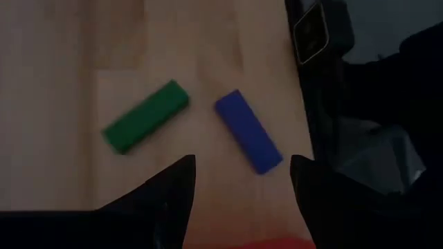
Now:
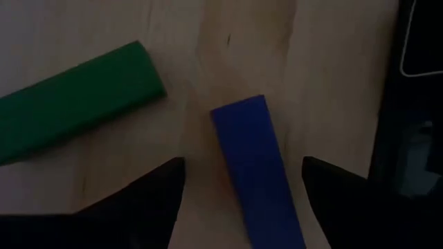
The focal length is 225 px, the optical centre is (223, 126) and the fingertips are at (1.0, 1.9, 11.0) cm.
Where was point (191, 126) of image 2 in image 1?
[204, 115]
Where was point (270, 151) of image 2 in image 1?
[248, 114]
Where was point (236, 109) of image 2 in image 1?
[225, 97]
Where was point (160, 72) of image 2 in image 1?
[186, 90]
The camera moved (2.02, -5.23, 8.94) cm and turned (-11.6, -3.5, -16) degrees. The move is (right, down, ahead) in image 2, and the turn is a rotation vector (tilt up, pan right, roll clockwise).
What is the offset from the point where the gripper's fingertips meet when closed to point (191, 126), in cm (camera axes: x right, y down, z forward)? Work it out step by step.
Same point in image 1: (204, 115)
Lens distortion: small
With the camera's turn undone = (204, 115) rotated by (11.6, 3.5, 16) degrees = (228, 66)
Disparity in y = 66 - 126 = -60 px
Pixels from centre = 66 - 126 = -60 px
Depth = (focal length · move down - pixels from centre · move ahead) / disparity = (225 · (-5.23) - (-60) · 8.94) / (-60) = (-1176.75 - (-536.4)) / (-60) = -640.35 / (-60) = 10.7 cm
Right of the camera = (x - centre x) · depth / focal length = (191 - 223) · 10.7 / 225 = -1.5 cm
Down from the camera = (y - centre y) · depth / focal length = (126 - 126) · 10.7 / 225 = 0.0 cm
From the fingertips = (right, down, depth) - fingertips = (-1.5, 0.0, 10.7) - (1.0, 1.9, 11.0) = (-2.5, -1.9, -0.3) cm
Would closing now pinch that exact spot? no
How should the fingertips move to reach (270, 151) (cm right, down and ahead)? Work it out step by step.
Same point in image 1: (248, 114)
Lens distortion: small
With the camera's turn undone = (248, 114) rotated by (11.6, 3.5, 16) degrees = (272, 77)
Disparity in y = 77 - 151 = -74 px
Pixels from centre = 77 - 126 = -49 px
Depth = (focal length · move down - pixels from centre · move ahead) / disparity = (225 · (-5.23) - (-49) · 8.94) / (-74) = (-1176.75 - (-438.06)) / (-74) = -738.69 / (-74) = 10.0 cm
Right of the camera = (x - centre x) · depth / focal length = (270 - 223) · 10.0 / 225 = 2.1 cm
Down from the camera = (y - centre y) · depth / focal length = (151 - 126) · 10.0 / 225 = 1.1 cm
From the fingertips = (right, down, depth) - fingertips = (2.1, 1.1, 10.0) - (1.0, 1.9, 11.0) = (1.1, -0.8, -1.0) cm
Would closing now pinch that exact spot? maybe
